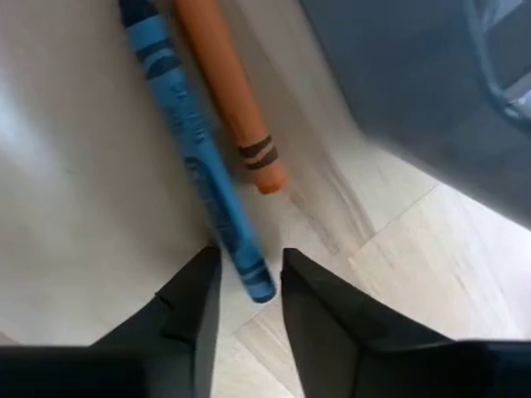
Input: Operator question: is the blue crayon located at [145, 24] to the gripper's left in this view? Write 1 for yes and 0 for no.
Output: 1
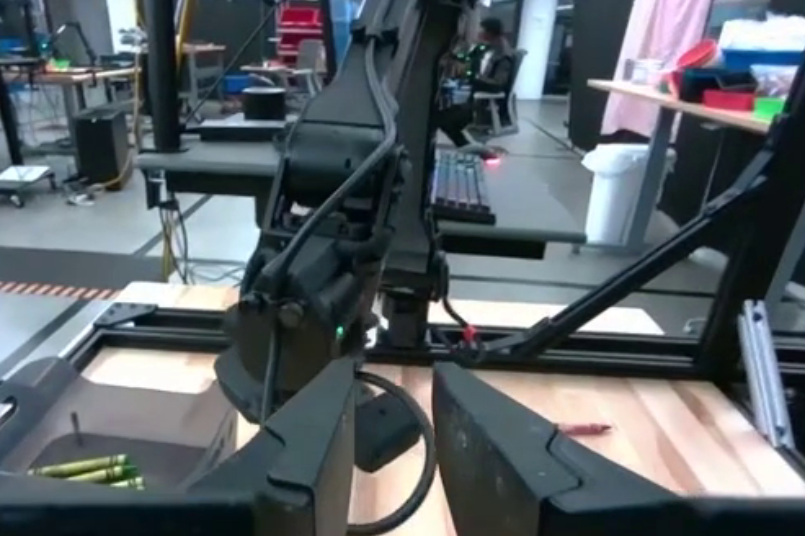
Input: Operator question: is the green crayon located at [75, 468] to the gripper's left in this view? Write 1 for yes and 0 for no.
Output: 1
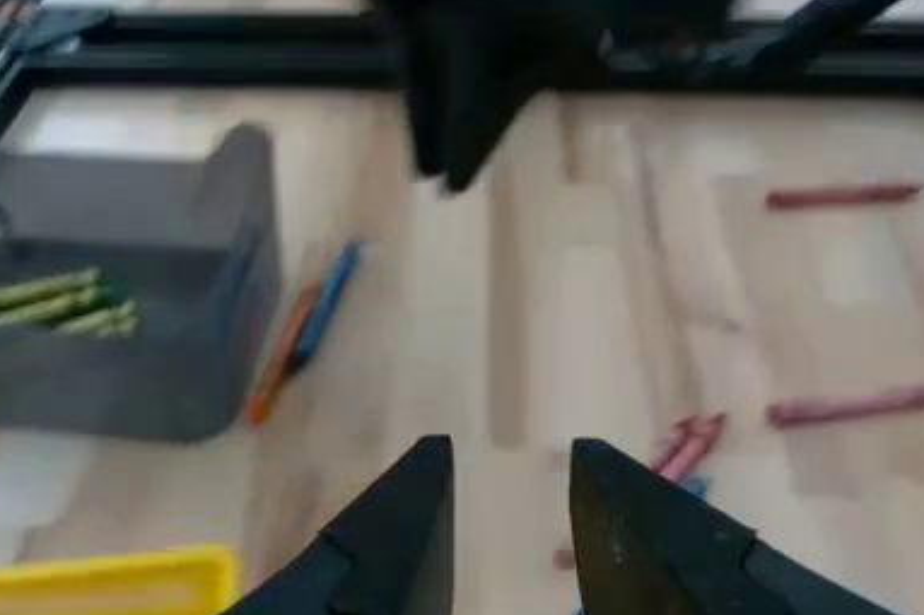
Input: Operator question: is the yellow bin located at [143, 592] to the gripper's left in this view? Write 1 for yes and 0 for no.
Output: 1
